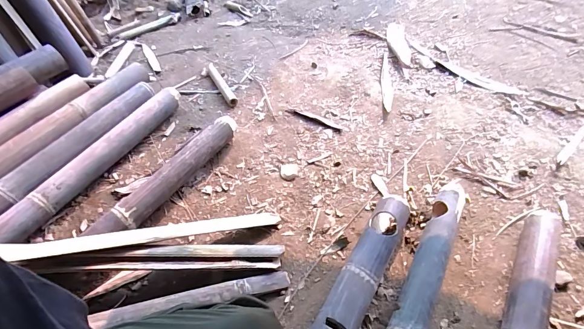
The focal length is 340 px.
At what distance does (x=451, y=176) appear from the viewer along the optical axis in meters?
0.824

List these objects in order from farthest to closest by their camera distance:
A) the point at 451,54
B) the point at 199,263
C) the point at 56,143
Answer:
1. the point at 451,54
2. the point at 56,143
3. the point at 199,263

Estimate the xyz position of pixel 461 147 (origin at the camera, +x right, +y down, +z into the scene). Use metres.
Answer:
(0.445, -0.044, 0.883)

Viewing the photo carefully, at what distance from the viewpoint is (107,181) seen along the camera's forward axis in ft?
2.602

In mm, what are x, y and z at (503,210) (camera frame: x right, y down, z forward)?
(481, 105, 766)

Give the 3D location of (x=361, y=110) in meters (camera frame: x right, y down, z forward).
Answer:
(0.203, -0.157, 0.979)

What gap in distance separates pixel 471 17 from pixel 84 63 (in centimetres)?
140.4

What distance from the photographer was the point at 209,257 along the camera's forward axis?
0.642 m

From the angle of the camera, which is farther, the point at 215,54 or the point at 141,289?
the point at 215,54

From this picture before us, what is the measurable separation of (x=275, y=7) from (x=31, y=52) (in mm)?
851

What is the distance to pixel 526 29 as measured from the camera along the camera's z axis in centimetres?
129.5

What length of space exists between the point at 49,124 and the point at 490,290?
3.385ft

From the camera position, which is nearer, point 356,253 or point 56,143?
point 356,253

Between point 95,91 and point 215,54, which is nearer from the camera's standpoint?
point 95,91

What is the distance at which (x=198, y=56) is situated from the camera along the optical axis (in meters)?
1.111

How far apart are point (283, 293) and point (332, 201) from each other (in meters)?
0.236

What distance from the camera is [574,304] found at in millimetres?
635

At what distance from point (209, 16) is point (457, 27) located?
0.957 meters

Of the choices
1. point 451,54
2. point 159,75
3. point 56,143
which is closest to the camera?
point 56,143

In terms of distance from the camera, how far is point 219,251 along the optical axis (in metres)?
0.650

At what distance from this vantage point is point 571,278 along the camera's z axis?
2.156 ft

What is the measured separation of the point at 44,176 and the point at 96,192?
10.4 cm

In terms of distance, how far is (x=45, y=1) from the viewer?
87.3cm
